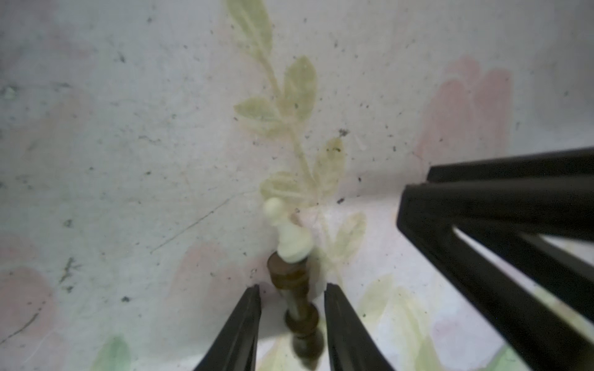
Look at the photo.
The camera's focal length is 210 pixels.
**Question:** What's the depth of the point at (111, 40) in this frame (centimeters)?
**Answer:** about 7.0 centimeters

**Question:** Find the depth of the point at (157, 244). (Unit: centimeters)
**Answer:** about 8.5 centimeters

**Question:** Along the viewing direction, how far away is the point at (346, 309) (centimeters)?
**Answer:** about 7.7 centimeters

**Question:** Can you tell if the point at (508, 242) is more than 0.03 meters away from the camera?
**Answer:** yes

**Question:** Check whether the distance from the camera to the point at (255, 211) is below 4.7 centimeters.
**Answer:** no

